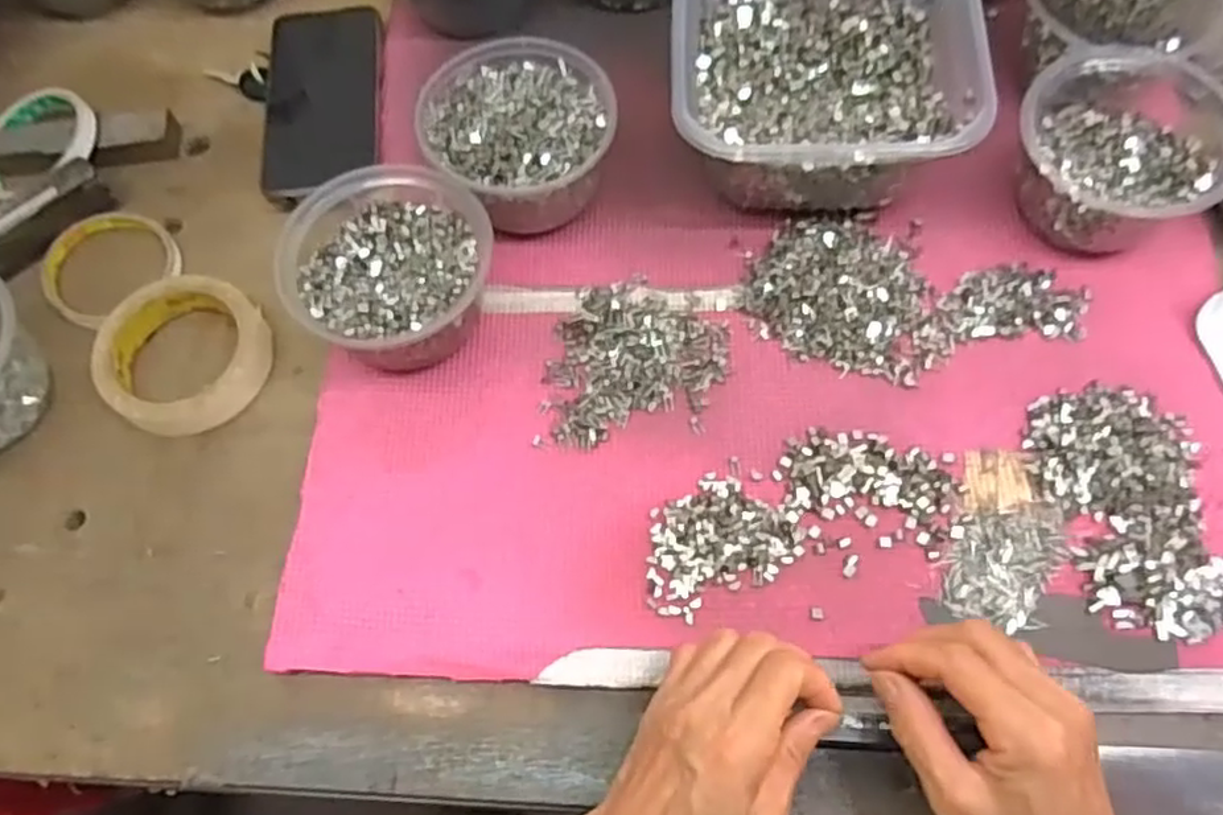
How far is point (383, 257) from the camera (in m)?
0.443
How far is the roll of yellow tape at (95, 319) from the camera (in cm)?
53.0
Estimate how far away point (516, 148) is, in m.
0.470
